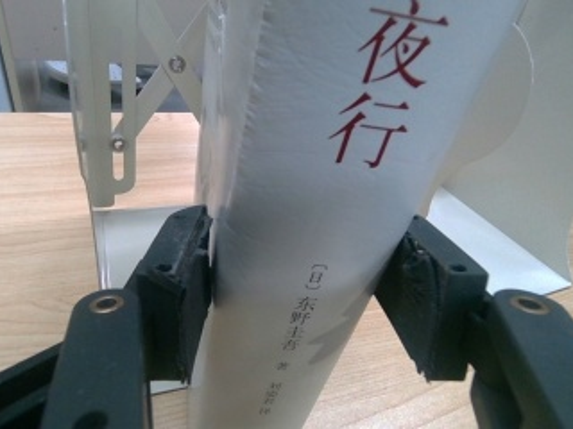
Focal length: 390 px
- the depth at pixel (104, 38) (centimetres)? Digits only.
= 19.4
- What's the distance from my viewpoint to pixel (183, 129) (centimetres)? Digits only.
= 37.5
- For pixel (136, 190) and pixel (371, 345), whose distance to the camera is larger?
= pixel (136, 190)
